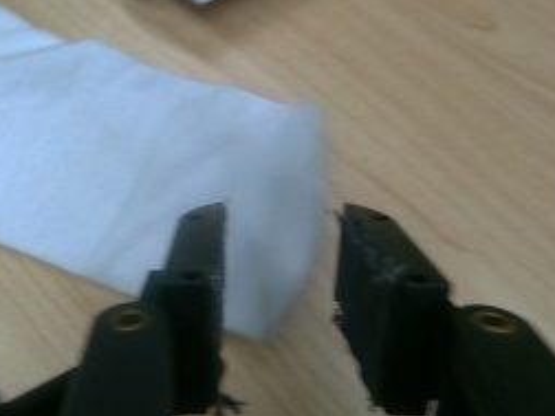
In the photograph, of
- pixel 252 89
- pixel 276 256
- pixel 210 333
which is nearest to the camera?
pixel 210 333

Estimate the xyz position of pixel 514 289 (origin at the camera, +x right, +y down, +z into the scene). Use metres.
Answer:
(0.081, 0.028, 0.172)

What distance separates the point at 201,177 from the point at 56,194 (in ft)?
0.160

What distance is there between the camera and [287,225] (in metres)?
0.166

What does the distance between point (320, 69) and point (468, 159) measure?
66mm

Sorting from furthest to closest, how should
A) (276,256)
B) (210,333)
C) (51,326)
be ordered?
(276,256)
(51,326)
(210,333)

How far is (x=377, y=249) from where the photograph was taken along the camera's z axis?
0.085 meters

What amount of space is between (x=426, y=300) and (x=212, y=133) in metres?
0.117

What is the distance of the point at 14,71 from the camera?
0.544 ft

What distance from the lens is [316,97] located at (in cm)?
18.7

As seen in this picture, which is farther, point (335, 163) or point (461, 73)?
point (461, 73)

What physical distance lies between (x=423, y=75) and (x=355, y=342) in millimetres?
143

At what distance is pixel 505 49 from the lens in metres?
0.212

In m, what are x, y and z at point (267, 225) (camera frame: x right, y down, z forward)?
(-0.004, 0.006, 0.164)

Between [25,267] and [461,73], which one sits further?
[461,73]

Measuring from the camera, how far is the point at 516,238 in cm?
17.9

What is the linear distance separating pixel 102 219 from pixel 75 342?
40 millimetres

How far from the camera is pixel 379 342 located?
0.078 metres

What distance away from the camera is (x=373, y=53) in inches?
7.86

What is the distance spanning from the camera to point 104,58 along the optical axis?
6.97 inches

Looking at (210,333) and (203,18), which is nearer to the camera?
(210,333)

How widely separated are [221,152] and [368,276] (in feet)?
0.328

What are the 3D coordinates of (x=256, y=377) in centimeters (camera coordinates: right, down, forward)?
(-0.7, 5.2, 14.5)
